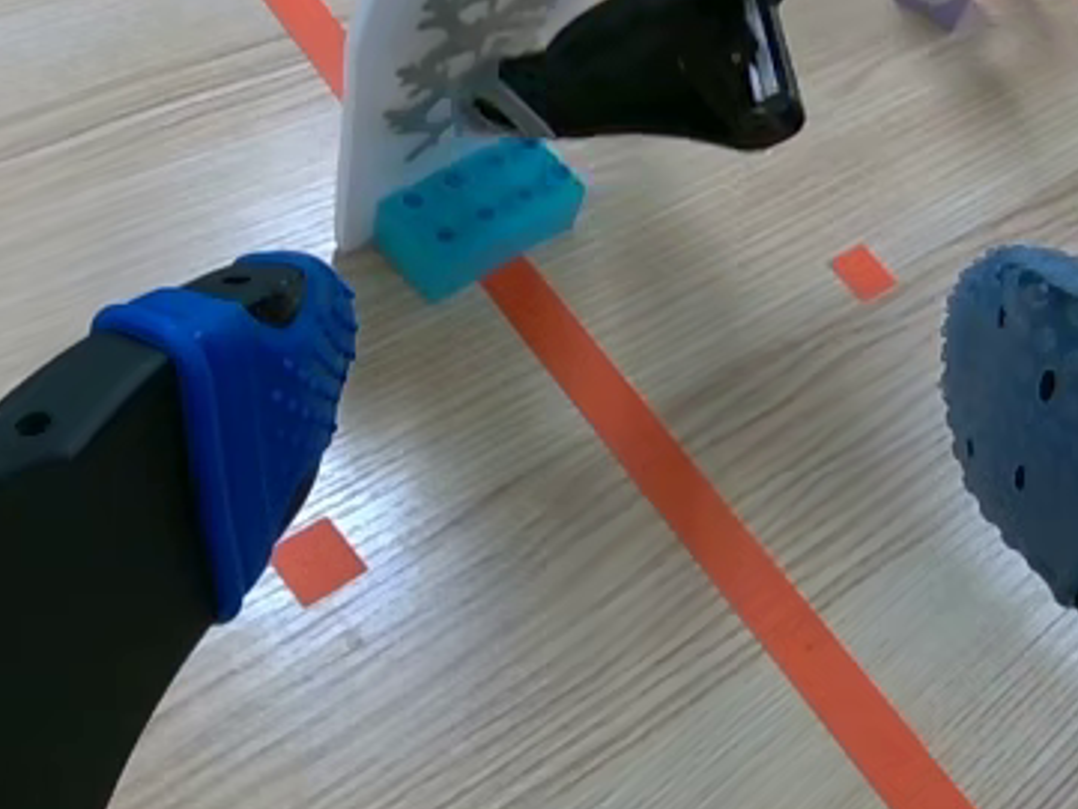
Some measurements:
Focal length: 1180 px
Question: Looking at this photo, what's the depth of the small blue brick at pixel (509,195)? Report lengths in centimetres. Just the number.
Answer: 38.5

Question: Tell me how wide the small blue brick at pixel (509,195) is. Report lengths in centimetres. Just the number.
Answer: 3.6

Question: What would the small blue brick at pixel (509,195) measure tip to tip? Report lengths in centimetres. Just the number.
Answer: 6.7

